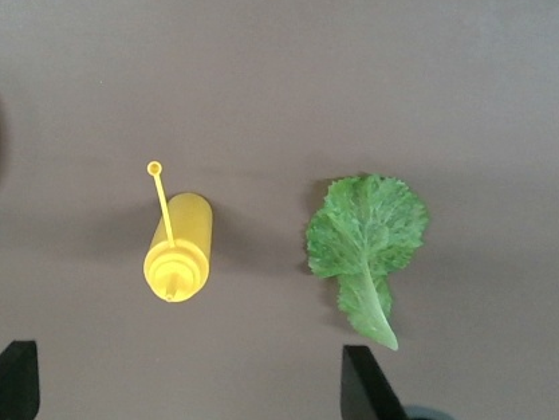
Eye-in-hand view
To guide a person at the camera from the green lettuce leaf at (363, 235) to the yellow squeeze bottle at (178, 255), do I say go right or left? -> left
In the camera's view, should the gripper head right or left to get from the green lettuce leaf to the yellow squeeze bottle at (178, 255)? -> left
